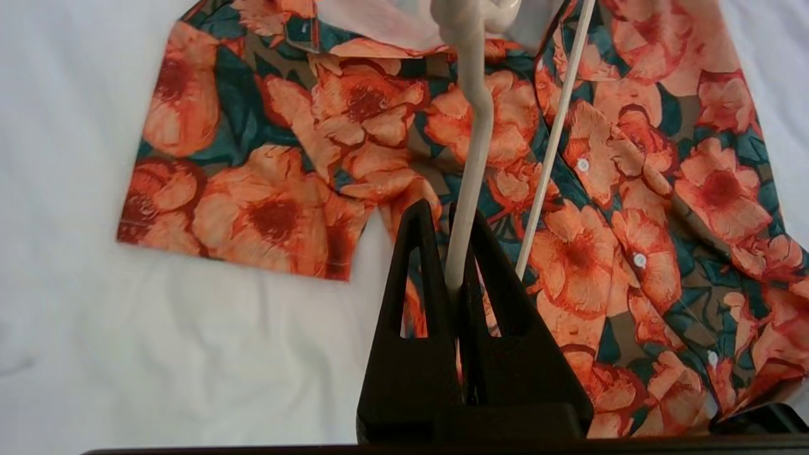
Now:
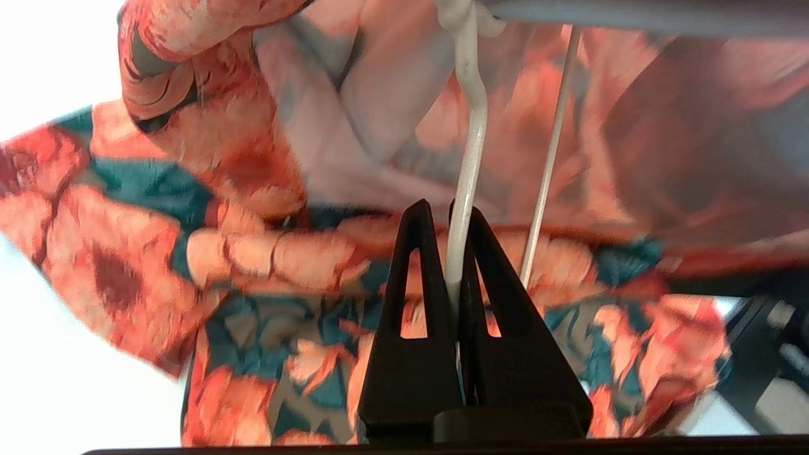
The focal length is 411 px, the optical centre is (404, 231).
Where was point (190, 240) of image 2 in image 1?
hidden
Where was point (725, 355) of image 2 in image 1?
out of view
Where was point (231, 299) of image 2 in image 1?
hidden
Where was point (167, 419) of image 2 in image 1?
hidden
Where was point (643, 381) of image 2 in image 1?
[754, 359]
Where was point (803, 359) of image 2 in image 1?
out of view
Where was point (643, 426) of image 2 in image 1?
[750, 398]
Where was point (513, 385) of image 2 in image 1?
on the gripper
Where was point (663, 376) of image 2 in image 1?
[771, 358]
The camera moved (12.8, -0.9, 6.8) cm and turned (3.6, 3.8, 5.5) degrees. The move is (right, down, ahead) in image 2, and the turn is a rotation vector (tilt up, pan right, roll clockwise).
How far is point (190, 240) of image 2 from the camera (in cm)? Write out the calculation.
Match in image 1: hidden, so can't triangulate
Depth ~ 24.7 cm
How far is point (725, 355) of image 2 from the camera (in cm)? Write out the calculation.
Match in image 1: out of view, so can't triangulate
Depth ~ 36.3 cm
